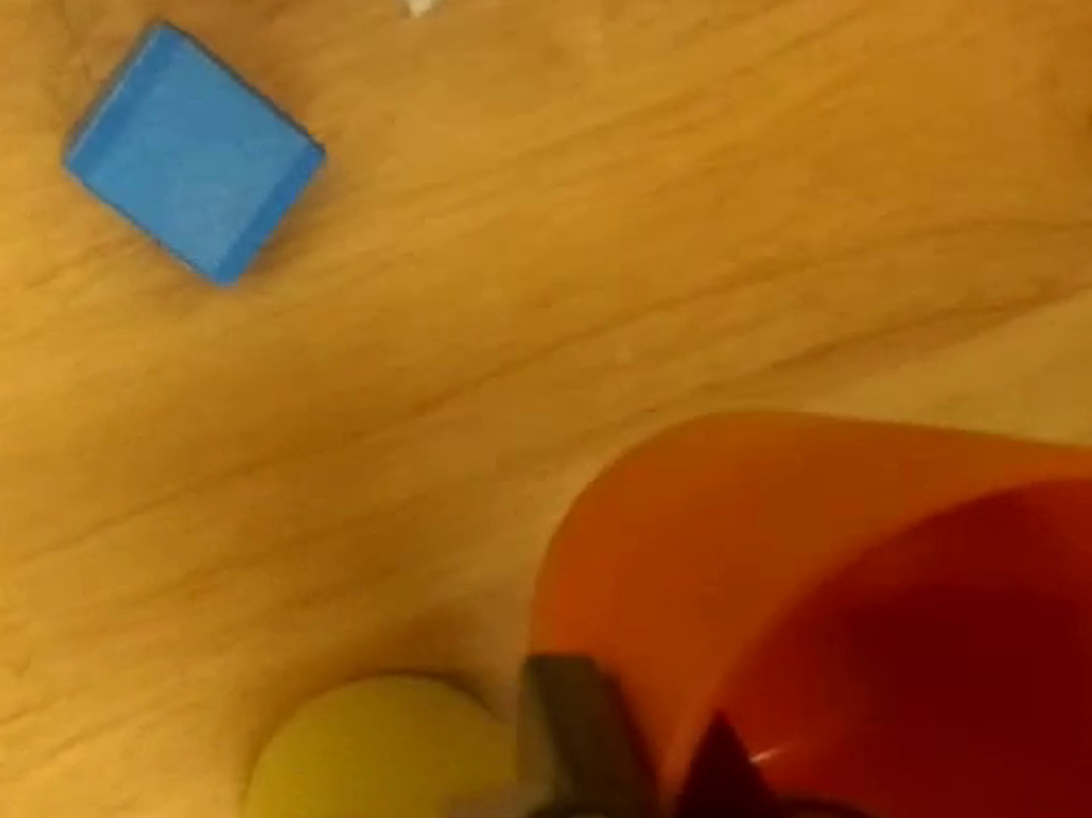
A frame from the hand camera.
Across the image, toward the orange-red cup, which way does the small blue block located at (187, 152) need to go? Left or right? right
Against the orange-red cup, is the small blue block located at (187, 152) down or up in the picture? up
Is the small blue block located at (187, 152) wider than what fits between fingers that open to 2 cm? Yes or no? yes
